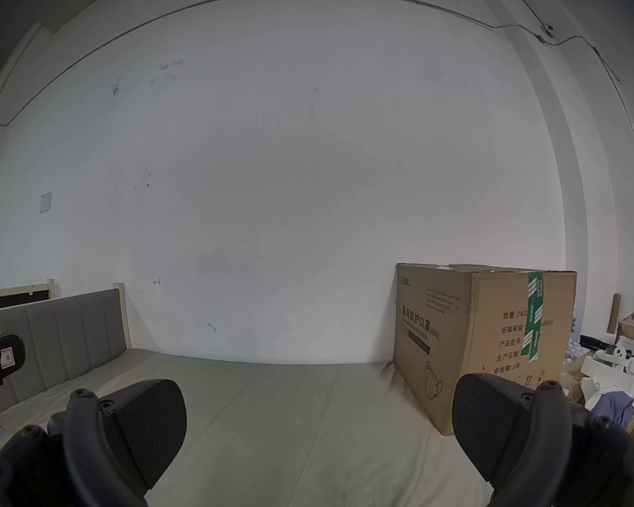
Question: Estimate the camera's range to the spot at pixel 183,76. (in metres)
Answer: 1.132

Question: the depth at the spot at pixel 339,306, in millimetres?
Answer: 1128

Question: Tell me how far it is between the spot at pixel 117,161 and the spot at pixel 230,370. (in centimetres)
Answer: 144.3

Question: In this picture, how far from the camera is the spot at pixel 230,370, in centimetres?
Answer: 97.8

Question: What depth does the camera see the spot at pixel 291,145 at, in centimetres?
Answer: 113.5

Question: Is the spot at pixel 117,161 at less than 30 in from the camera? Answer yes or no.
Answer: no

